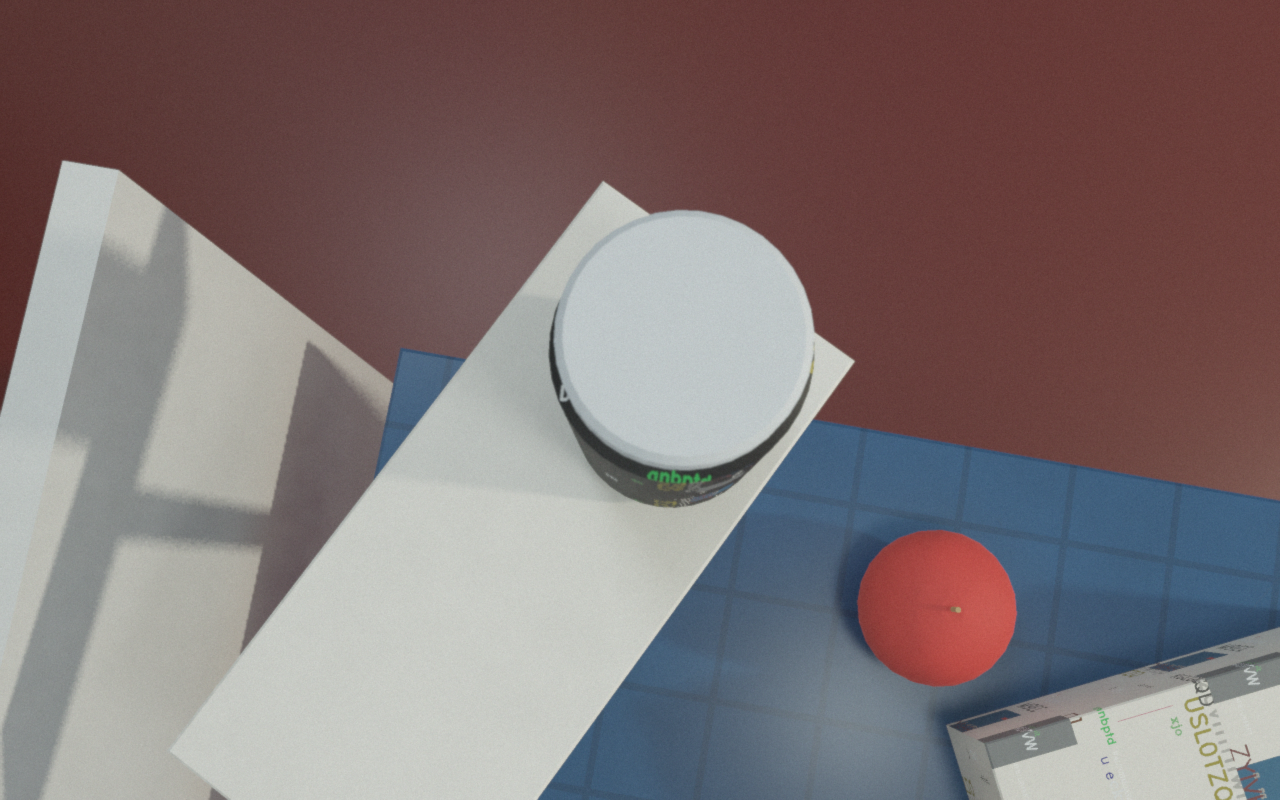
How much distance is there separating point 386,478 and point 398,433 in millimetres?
256

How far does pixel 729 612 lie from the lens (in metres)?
0.665

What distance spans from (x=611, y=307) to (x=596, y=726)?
40.9 centimetres

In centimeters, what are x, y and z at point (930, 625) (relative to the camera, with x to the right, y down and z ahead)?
(13.4, 10.4, 59.7)

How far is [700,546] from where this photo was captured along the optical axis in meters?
0.422

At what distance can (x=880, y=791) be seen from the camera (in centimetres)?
65.2

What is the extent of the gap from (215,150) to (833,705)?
1.011m

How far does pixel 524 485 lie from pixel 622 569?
0.139 feet

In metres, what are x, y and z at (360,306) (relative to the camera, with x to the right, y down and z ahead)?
(-0.295, -0.099, 1.366)

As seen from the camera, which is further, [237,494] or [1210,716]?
[237,494]

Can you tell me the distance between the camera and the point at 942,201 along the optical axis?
54.37 inches

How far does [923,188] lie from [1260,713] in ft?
2.885

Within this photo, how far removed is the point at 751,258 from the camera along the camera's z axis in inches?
11.61

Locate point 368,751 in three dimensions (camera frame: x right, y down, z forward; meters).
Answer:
(-0.087, 0.112, 0.414)

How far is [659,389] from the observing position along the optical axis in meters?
0.291

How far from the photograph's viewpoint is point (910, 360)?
135.8 centimetres

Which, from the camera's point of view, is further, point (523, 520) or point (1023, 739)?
point (1023, 739)

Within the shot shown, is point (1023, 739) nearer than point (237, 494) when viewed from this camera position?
Yes

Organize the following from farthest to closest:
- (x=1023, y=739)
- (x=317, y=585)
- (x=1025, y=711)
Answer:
(x=1025, y=711), (x=1023, y=739), (x=317, y=585)

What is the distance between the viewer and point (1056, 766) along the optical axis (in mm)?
581

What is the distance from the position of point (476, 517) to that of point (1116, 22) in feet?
4.016

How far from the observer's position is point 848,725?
0.657m

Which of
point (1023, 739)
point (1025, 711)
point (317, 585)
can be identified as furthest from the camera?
point (1025, 711)
